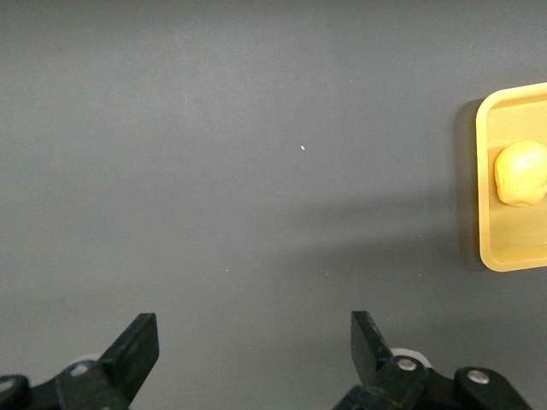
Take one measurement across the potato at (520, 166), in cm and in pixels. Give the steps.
True size ≈ 9.0 cm
Endpoints: (520, 141), (520, 206)
Size in pixels = 206 − 141 = 65 px
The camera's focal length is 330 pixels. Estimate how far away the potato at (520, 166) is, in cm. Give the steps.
Depth = focal length × true size / size in pixels = 330 × 9.0 / 65 = 45.7 cm
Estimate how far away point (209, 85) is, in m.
0.47
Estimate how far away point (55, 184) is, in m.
0.50
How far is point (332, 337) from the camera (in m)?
0.55
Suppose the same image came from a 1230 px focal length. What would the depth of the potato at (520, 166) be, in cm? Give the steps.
Depth = focal length × true size / size in pixels = 1230 × 9.0 / 65 = 170.3 cm
